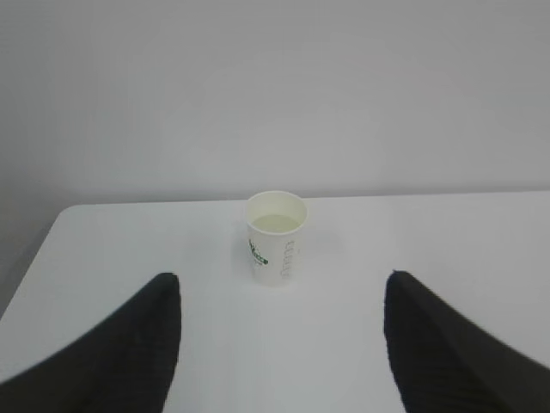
- What's the range from the camera to the spot at pixel (508, 83)? A rough figure will do. Spell it out.
- Sixty-four centimetres
- What's the range from the camera to the spot at pixel (220, 375)? A rough figure will do. Spell it out.
- Forty-eight centimetres
- What's the range from the camera to the spot at pixel (54, 140)? A rough figure will do. Spell it out.
- Sixty-six centimetres
- What's the range from the camera to the spot at pixel (498, 184)? A rough figure will do. Spell it out.
- Seventy-eight centimetres
- What's the range from the camera to the spot at pixel (192, 208)? A rough figure will do. Spell it out.
- Seventy-two centimetres
- What's the range from the camera to the spot at pixel (242, 186)? A rough figure will do. Spell it out.
- Seventy-five centimetres
